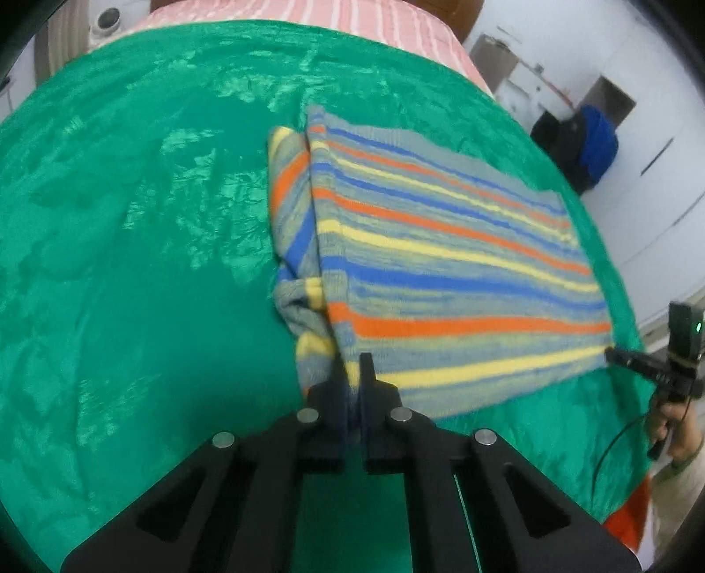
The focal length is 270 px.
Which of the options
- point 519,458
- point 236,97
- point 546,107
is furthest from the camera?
point 546,107

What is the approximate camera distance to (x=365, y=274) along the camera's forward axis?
5.95 inches

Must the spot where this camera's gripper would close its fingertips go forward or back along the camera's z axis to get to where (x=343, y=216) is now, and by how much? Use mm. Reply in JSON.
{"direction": "forward", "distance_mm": 39}

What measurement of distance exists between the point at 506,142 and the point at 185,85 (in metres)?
0.534

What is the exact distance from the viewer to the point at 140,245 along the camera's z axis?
11.9cm

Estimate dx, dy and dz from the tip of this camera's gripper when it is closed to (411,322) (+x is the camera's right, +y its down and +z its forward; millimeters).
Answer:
(34, -17, 14)

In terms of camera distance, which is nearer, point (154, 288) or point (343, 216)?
point (154, 288)

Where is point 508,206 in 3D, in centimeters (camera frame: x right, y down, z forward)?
(18.2, -9.7, 26.2)

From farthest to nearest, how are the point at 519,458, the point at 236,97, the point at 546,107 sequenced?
1. the point at 546,107
2. the point at 236,97
3. the point at 519,458

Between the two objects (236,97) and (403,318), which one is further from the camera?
(236,97)

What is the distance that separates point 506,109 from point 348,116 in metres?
1.434

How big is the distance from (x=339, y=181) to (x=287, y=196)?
0.046m

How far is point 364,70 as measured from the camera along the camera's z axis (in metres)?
0.362

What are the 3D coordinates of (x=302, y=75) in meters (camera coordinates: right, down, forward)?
(-0.064, -0.294, 0.281)

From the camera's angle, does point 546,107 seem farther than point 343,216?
Yes

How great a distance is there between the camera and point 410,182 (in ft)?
0.712

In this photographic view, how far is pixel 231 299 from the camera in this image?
126 millimetres

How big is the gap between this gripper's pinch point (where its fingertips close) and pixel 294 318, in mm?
34

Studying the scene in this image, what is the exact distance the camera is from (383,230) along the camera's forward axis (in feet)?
0.578

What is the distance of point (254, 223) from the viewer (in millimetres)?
151

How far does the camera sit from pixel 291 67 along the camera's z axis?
0.290 m

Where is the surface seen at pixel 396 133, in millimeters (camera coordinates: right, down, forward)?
(50, -166, 250)

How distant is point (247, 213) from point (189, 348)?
8.6 cm

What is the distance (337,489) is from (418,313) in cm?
10.2

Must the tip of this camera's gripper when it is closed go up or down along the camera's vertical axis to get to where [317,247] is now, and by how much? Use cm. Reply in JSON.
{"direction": "up", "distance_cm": 5.8}

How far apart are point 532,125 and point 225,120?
1735 millimetres

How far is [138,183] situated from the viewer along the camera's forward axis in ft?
0.442
